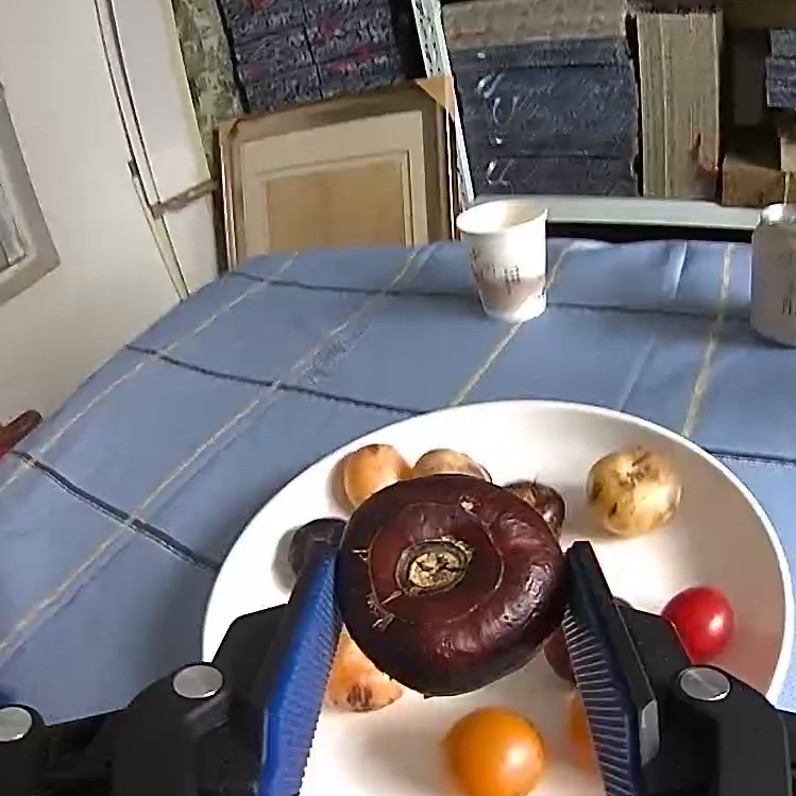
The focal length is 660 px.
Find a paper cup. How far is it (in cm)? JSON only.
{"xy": [505, 260], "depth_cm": 49.9}
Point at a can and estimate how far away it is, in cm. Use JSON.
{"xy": [794, 289], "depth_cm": 40.3}
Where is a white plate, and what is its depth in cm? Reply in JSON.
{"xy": [755, 521], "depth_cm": 27.0}
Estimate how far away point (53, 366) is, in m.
1.287
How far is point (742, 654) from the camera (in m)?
0.229
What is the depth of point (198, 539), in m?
0.374
